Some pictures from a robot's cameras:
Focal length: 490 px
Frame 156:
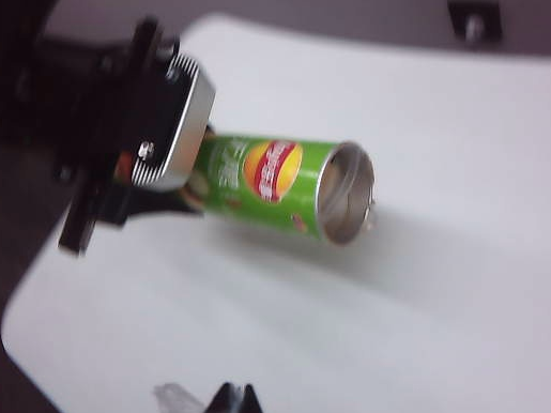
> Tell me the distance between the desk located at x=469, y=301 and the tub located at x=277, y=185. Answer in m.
Around 0.161 meters
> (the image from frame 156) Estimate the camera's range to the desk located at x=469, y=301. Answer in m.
Around 0.338 meters
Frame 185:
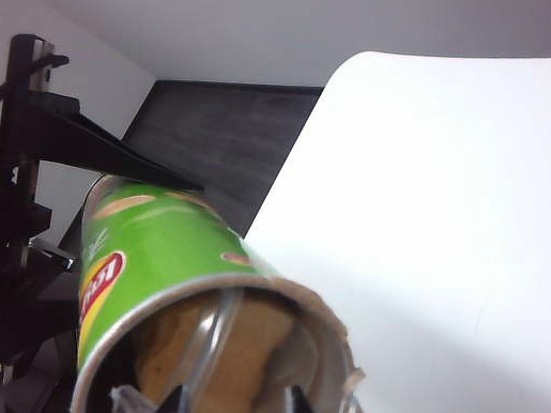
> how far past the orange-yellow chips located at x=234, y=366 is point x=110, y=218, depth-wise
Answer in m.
Around 0.067 meters
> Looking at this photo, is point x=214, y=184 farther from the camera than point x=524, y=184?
Yes
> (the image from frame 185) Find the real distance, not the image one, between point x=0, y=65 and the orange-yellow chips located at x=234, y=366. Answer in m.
Around 2.936 meters
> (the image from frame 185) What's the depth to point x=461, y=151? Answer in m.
Around 0.444 meters
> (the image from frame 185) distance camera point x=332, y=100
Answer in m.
Around 0.638 meters
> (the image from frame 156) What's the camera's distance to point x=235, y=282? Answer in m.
Around 0.439 meters
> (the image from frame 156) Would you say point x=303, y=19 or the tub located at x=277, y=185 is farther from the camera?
Point x=303, y=19
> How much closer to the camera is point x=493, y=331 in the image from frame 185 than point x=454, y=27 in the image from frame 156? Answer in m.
0.554 meters
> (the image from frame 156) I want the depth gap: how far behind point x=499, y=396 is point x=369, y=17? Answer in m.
Around 0.709 meters
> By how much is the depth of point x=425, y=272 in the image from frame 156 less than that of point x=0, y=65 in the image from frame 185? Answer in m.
2.210 meters
